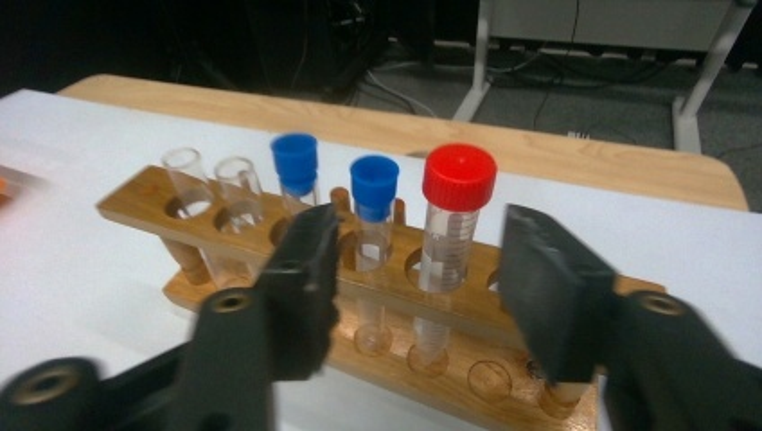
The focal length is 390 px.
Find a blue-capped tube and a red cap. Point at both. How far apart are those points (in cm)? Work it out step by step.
Blue-capped tube: pixel (295, 146), depth ≈ 13.8 cm
Red cap: pixel (460, 166), depth ≈ 11.3 cm
Gap in the image plane ≈ 5.4 cm
Depth gap = 13.8 − 11.3 = 2.5 cm
Total distance = √(gap in the image plane² + depth gap²) = √(5.4² + 2.5²) = 6.0 cm
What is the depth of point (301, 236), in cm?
8.6
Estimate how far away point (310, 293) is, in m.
0.07
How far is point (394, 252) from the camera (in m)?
0.15
